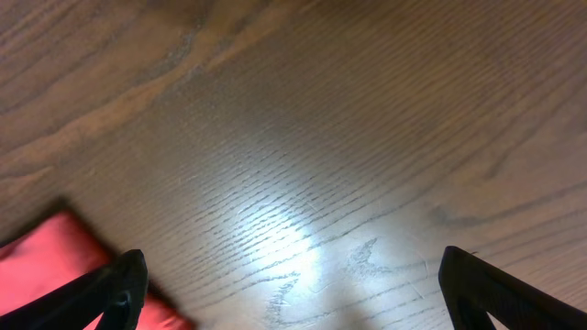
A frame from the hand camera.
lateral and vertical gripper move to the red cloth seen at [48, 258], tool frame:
20.2 cm to the left and 10.1 cm down.
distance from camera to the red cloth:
24.4 cm.
